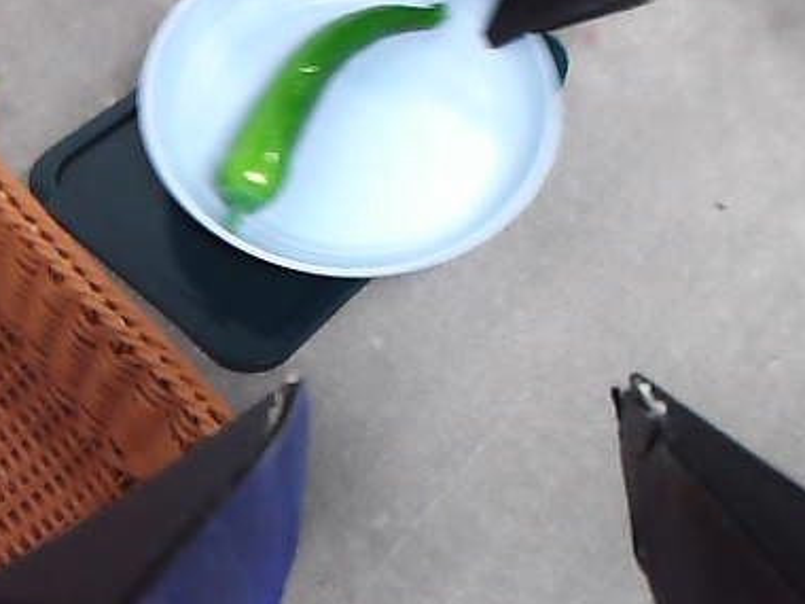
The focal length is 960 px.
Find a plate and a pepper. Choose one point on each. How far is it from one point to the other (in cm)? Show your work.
Plate: at (431, 138), depth ~ 51.5 cm
Pepper: at (251, 172), depth ~ 45.7 cm
Offset in the image plane ~ 8.6 cm
Depth offset = 51.5 - 45.7 = 5.8 cm
Distance = sqrt(offset in the image plane**2 + depth offset**2) = sqrt(8.6**2 + 5.8**2) = 10.4 cm
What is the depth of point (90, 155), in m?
0.483
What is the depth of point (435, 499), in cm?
41.9
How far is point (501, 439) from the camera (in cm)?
43.6
